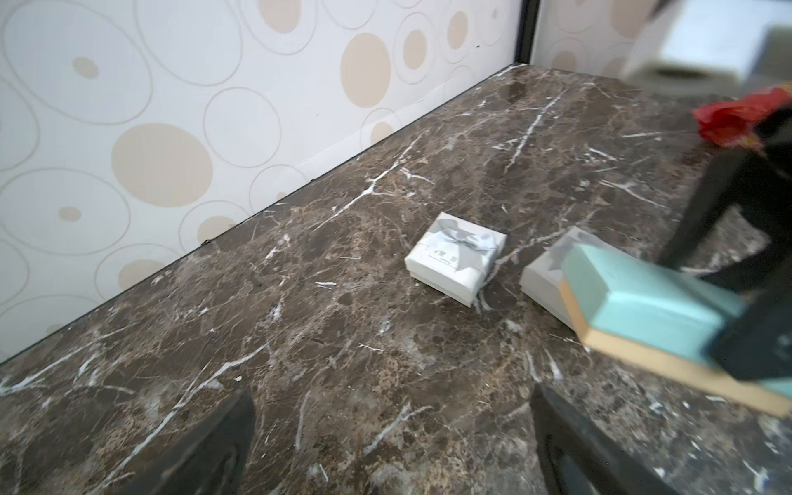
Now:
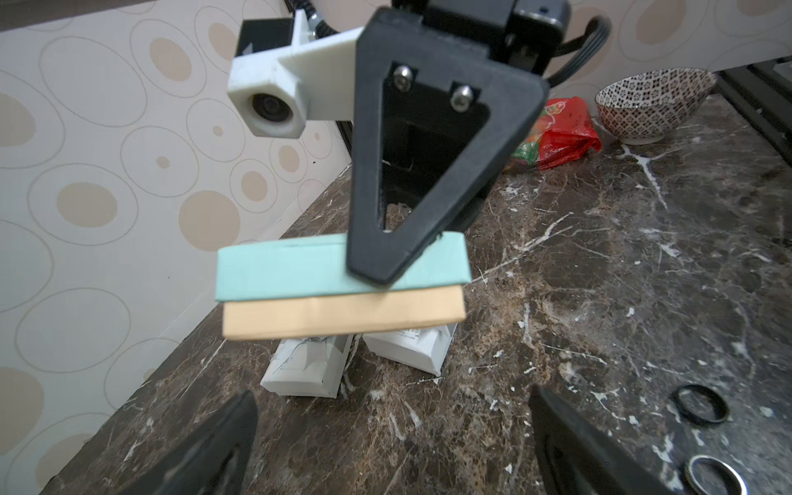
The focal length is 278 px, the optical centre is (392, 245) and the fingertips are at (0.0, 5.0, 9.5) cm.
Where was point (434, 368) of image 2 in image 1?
[588, 336]
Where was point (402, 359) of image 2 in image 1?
[555, 308]
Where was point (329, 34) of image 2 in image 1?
out of view
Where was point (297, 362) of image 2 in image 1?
[450, 259]
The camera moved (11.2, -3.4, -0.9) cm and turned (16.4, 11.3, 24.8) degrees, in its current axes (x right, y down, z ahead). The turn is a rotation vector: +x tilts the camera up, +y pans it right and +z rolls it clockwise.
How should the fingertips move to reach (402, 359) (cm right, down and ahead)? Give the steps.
Same point in image 1: (555, 308)
Lens distortion: small
With the camera's turn undone = (555, 308) rotated by (-16.4, -11.3, -24.8) degrees = (525, 322)
Disparity in x = 525 − 402 = 123 px
Pixels from centre = 525 − 392 = 133 px
Depth = (focal length × move right − pixels from centre × move ahead) ÷ disparity = (278 × 11.2 − 133 × (-0.9)) ÷ 123 = (3113.6 − (-119.7)) ÷ 123 = 3233.3 ÷ 123 = 26.3 cm
Right of the camera ≈ 0.9 cm
Down from the camera ≈ 10.1 cm
From the fingertips = (right, down, depth) − fingertips = (0.9, 10.1, 26.3) − (0.0, 5.0, 9.5) = (0.9, 5.1, 16.8) cm
Is that point where the fingertips would close? no
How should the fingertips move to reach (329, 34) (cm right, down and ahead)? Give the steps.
Same point in image 1: out of view, so can't triangulate
Estimated depth ≈ 15.5 cm
Right of the camera ≈ -3.5 cm
Down from the camera ≈ -11.0 cm
From the fingertips = (right, down, depth) − fingertips = (-3.5, -11.0, 15.5) − (0.0, 5.0, 9.5) = (-3.5, -16.0, 6.0) cm
Is that point where the fingertips would close? no
